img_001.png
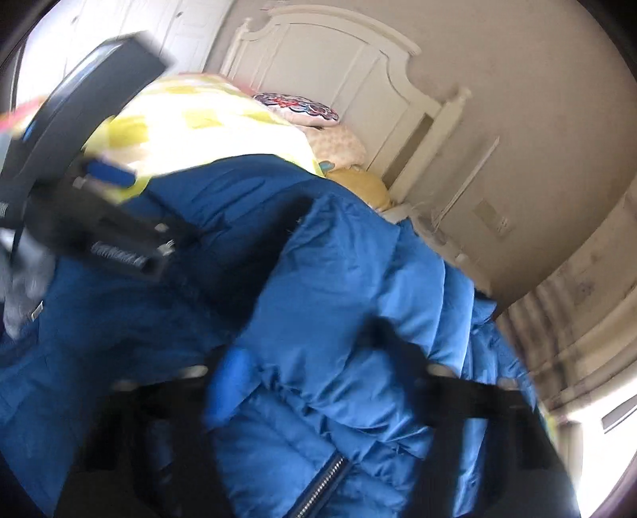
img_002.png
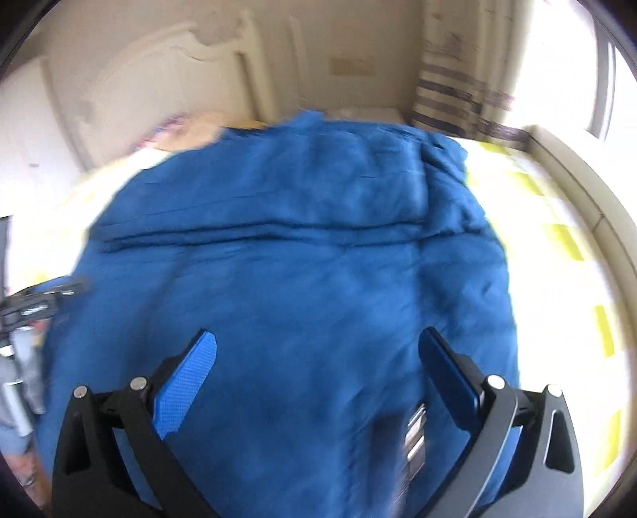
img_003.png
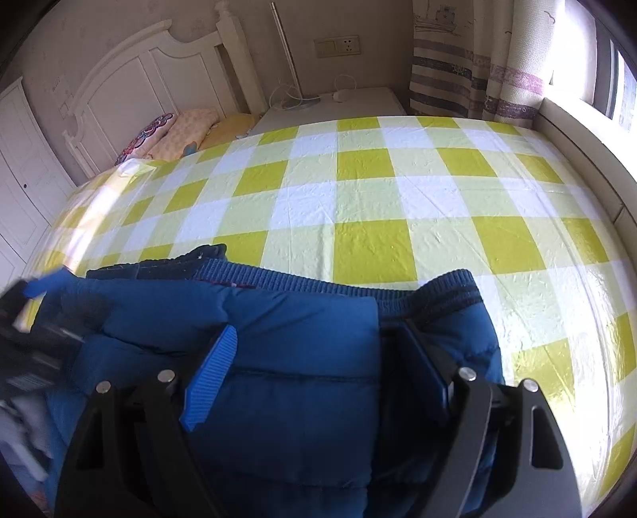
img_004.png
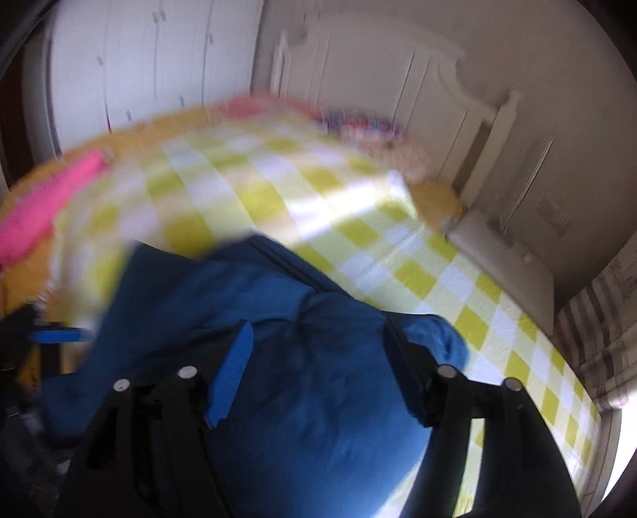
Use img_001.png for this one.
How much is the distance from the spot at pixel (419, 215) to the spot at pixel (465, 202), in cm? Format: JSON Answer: {"answer_cm": 20.8}
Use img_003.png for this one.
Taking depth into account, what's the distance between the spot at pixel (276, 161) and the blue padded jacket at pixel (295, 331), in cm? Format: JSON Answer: {"answer_cm": 22.3}
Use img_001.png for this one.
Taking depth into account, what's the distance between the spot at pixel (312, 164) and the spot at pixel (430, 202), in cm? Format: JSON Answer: {"answer_cm": 70.5}
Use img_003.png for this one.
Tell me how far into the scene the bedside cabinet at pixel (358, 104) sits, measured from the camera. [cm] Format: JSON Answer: {"answer_cm": 70.3}
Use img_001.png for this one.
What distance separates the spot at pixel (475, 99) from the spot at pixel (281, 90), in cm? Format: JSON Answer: {"answer_cm": 97.2}
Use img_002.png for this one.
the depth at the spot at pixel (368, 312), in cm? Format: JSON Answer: {"answer_cm": 14.0}
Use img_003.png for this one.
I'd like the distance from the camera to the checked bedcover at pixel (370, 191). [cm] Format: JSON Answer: {"answer_cm": 20.5}
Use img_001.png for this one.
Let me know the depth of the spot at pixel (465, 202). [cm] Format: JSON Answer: {"answer_cm": 83.4}
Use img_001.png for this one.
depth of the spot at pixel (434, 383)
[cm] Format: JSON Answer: {"answer_cm": 6.9}
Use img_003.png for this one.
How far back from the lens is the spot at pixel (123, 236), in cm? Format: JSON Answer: {"answer_cm": 27.0}
